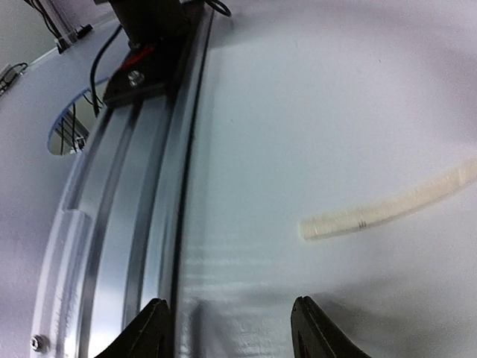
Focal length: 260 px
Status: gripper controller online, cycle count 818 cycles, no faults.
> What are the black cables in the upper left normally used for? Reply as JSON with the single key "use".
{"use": "carrying electrical power or signals"}
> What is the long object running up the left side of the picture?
A grey metal rail
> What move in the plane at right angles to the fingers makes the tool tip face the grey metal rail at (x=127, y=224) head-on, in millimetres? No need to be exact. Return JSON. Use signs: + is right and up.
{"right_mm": -59, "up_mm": 5}
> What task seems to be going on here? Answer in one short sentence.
A gripper seems to be moving over a white surface, perhaps to pick up the pale curved strip.
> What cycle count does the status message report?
818 cycles
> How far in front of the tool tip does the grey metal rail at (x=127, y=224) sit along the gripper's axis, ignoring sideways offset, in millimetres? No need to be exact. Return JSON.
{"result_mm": 50}
